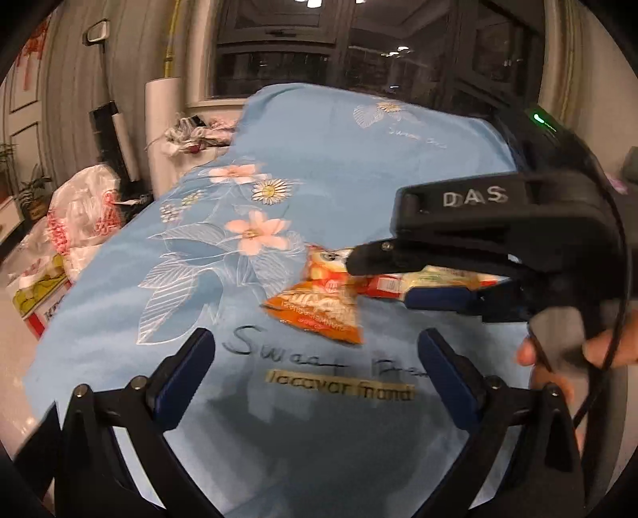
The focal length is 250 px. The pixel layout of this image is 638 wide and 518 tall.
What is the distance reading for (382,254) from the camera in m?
0.118

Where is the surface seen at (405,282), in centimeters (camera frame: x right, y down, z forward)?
(8.5, 2.0, 23.2)

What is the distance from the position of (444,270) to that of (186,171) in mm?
596

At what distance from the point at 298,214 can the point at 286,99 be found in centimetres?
41.0

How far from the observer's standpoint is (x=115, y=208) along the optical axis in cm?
47.1

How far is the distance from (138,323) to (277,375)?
122mm

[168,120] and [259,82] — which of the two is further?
[259,82]

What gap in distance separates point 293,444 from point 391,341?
0.374ft

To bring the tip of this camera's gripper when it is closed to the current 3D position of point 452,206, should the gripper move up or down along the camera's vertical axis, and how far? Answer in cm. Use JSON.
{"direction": "up", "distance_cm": 5.3}

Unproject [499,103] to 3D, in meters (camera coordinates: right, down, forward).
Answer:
(1.019, -0.893, 0.872)

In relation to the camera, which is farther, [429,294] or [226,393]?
[429,294]

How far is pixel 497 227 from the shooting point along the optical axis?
6.0cm

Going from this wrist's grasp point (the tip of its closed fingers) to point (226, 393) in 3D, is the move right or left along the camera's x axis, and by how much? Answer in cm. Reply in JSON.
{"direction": "left", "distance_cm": 5.9}

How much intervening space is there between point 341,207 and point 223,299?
0.766 feet

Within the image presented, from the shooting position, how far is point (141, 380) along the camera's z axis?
0.203 feet

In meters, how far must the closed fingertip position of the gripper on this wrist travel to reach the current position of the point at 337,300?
0.060

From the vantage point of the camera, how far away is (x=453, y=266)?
9.6cm

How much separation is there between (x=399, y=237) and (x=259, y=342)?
133mm

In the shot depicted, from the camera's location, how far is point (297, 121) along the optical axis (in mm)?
532

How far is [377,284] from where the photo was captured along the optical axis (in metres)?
0.229

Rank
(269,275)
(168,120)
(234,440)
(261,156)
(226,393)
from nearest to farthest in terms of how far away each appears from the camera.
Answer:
(234,440), (226,393), (269,275), (261,156), (168,120)

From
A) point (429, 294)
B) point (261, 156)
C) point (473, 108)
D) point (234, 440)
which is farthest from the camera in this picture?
point (473, 108)

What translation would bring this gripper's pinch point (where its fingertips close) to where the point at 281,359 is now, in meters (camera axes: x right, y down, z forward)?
(-0.026, 0.035, 0.034)

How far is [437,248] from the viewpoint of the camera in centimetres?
9.3

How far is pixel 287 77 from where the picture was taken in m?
0.950

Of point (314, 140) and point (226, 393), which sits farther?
point (314, 140)

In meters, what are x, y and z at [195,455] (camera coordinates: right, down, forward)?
(-0.072, 0.113, 0.095)
